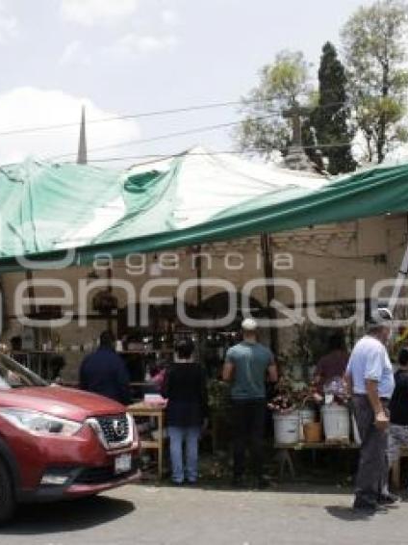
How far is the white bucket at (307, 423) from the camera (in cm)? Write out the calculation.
Edges: (307, 408), (309, 442)
Actual size ≈ 39.3 cm
Apparent size = sqrt((309 - 307)^2 + (442 - 408)^2) = 34 px
Focal length ≈ 810 px
Distance = focal length * actual size / apparent size = 810 * 39.3 / 34 = 936.3 cm
